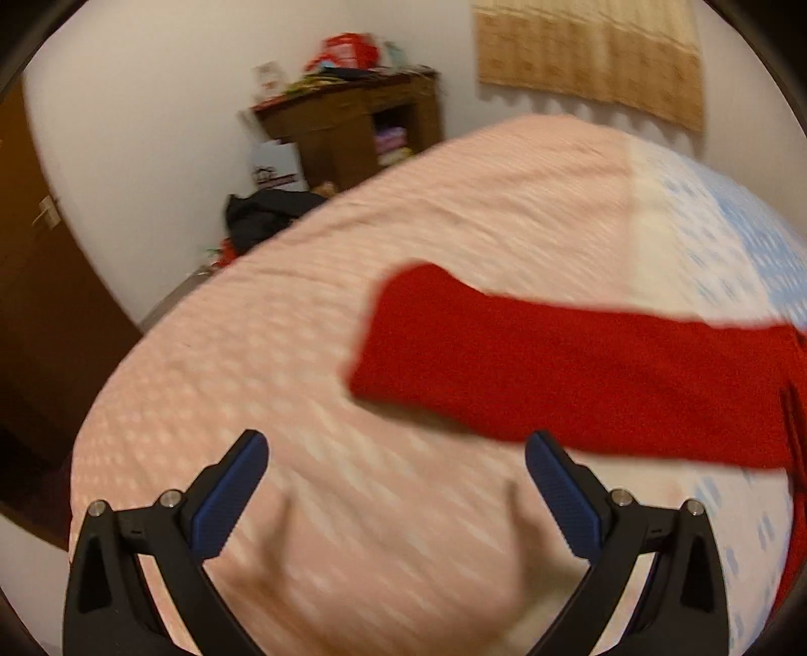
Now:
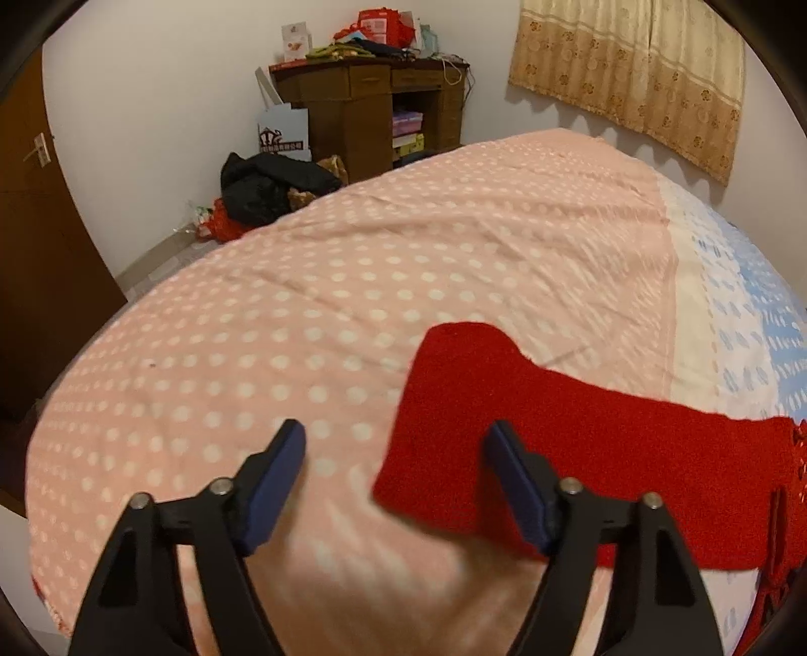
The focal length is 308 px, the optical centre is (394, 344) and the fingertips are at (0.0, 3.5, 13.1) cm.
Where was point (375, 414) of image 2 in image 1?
[347, 339]
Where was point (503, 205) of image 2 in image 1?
[454, 186]
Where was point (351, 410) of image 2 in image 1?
[331, 338]
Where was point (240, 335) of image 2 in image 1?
[250, 311]
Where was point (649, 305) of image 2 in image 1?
[602, 239]
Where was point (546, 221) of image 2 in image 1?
[493, 190]
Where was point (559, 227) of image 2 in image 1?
[504, 193]
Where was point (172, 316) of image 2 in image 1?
[198, 313]
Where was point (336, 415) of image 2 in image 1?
[321, 344]
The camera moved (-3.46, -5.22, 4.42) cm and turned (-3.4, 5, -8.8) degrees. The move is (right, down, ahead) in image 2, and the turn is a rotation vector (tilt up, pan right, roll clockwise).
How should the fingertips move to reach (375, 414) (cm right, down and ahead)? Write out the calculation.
In image 1: (347, 339)
Lens distortion: small
Corrected for the turn = (347, 339) rotated by (3.4, -5, 8.8) degrees = (322, 311)
Parallax in y = 311 - 414 = -103 px
Pixels from centre = 311 - 344 = -33 px
Depth = (focal length × move down - pixels from centre × move ahead) / parallax = (308 × (-5.22) - (-33) × 4.42) / (-103) = (-1607.76 - (-145.86)) / (-103) = -1461.9 / (-103) = 14.2 cm
Right of the camera = (x - centre x) × depth / focal length = (375 - 394) × 14.2 / 308 = -0.9 cm
Down from the camera = (y - centre y) × depth / focal length = (414 - 344) × 14.2 / 308 = 3.2 cm
Offset = (right, down, depth) - fingertips = (-0.9, 3.2, 14.2) - (0.0, 3.5, 13.1) = (-0.9, -0.3, 1.1) cm
Between the fingers? maybe
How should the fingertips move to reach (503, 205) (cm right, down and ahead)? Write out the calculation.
In image 1: (454, 186)
Lens distortion: significant, but it mostly cancels in the depth
Corrected for the turn = (454, 186) rotated by (3.4, -5, 8.8) degrees = (453, 174)
Parallax in x = 453 - 503 = -50 px
Pixels from centre = 453 - 394 = 59 px
Depth = (focal length × move right - pixels from centre × move ahead) / parallax = (308 × (-3.46) - 59 × 4.42) / (-50) = (-1065.68 - 260.78) / (-50) = -1326.46 / (-50) = 26.5 cm
Right of the camera ≈ 10.7 cm
Down from the camera ≈ -13.5 cm
Offset = (right, down, depth) - fingertips = (10.7, -13.5, 26.5) - (0.0, 3.5, 13.1) = (10.7, -17.0, 13.4) cm
Between the fingers? no
